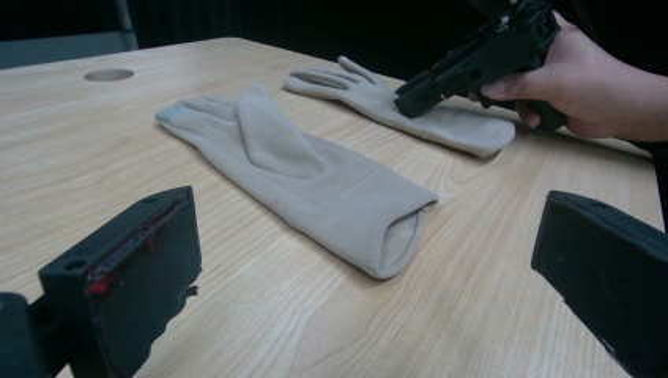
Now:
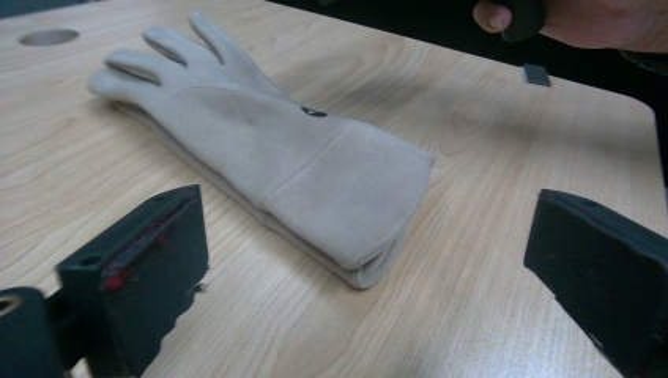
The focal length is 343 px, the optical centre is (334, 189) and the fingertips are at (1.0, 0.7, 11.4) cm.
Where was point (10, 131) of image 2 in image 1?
[75, 145]
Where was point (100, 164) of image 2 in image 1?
[150, 174]
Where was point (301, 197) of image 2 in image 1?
[325, 217]
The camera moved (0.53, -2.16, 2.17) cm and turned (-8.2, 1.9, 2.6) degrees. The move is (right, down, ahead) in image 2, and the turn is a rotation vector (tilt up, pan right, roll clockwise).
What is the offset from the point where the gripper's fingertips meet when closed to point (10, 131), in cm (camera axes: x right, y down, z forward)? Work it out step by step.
Match in image 1: (75, 145)
Lens distortion: small
With the camera's turn undone = (75, 145) rotated by (8.2, -1.9, -2.6) degrees = (46, 105)
Parallax in x = 46 − 10 = 36 px
Pixels from centre = 46 − 334 = -288 px
Depth = (focal length × move right − pixels from centre × move ahead) / parallax = (343 × 0.53 − (-288) × 2.17) / 36 = (181.79 − (-624.96)) / 36 = 806.75 / 36 = 22.4 cm
Right of the camera ≈ -21.4 cm
Down from the camera ≈ -3.8 cm
Offset = (right, down, depth) − fingertips = (-21.4, -3.8, 22.4) − (1.0, 0.7, 11.4) = (-22.4, -4.5, 11.0) cm
Is that point where the fingertips would close? no
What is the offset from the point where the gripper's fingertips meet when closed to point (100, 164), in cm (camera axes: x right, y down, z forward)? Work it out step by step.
Match in image 1: (150, 174)
Lens distortion: small
With the camera's turn undone = (150, 174) rotated by (8.2, -1.9, -2.6) degrees = (130, 132)
Parallax in y = 132 − 164 = -32 px
Pixels from centre = 132 − 189 = -57 px
Depth = (focal length × move down − pixels from centre × move ahead) / parallax = (343 × (-2.16) − (-57) × 2.17) / (-32) = (-740.88 − (-123.69)) / (-32) = -617.19 / (-32) = 19.3 cm
Right of the camera = (x − centre x) × depth / focal length = (100 − 334) × 19.3 / 343 = -13.2 cm
Down from the camera = (y − centre y) × depth / focal length = (164 − 189) × 19.3 / 343 = -1.4 cm
Offset = (right, down, depth) − fingertips = (-13.2, -1.4, 19.3) − (1.0, 0.7, 11.4) = (-14.2, -2.1, 7.9) cm
Is that point where the fingertips would close? no
